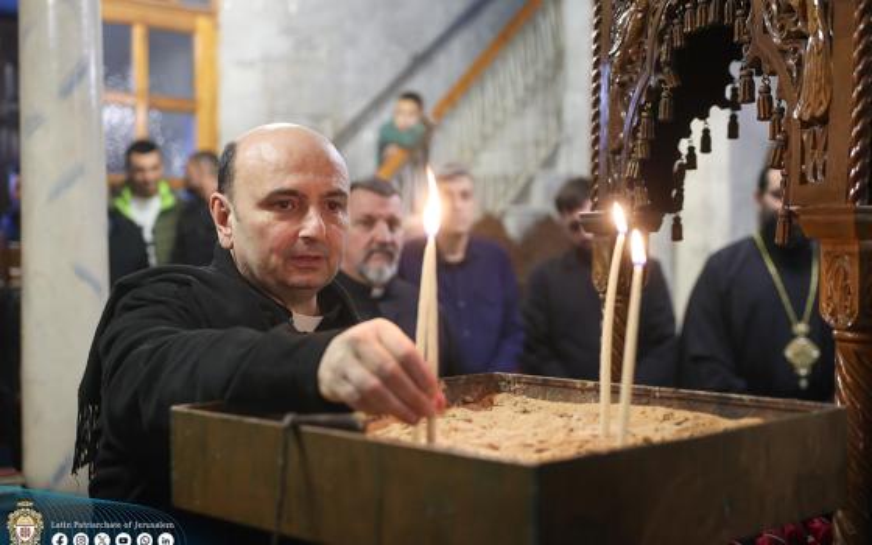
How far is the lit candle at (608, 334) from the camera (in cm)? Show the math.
Opposite edges: (620, 203), (601, 434)
Real size ≈ 31.5 cm
Size in the image = sqrt((620 - 601)^2 + (434 - 203)^2) = 232 px
Focal length ≈ 1100 px
Distance from the camera = focal length * real size / size in the image = 1100 * 31.5 / 232 = 149.4 cm
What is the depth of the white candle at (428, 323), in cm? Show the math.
Opposite edges: (431, 169), (424, 441)
Real size ≈ 34.8 cm
Size in the image = sqrt((431 - 424)^2 + (441 - 169)^2) = 272 px
Distance from the camera = focal length * real size / size in the image = 1100 * 34.8 / 272 = 140.7 cm
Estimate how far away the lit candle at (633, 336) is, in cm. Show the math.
Opposite edges: (638, 229), (625, 442)
Real size ≈ 27.4 cm
Size in the image = sqrt((638 - 625)^2 + (442 - 229)^2) = 213 px
Distance from the camera = focal length * real size / size in the image = 1100 * 27.4 / 213 = 141.5 cm
